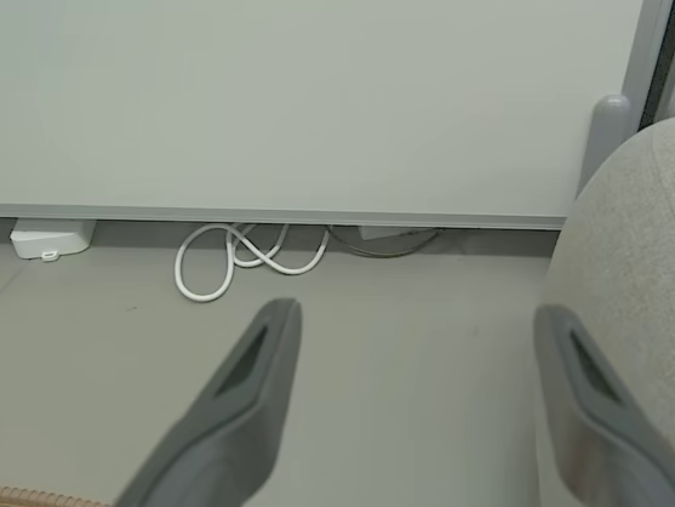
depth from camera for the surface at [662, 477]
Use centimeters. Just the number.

6.4

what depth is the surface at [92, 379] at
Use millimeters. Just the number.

670

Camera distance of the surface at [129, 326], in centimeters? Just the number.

73.0

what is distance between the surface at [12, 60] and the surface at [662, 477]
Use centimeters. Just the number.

76.5

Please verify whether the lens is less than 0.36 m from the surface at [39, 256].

No.

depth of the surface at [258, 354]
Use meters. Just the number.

0.092

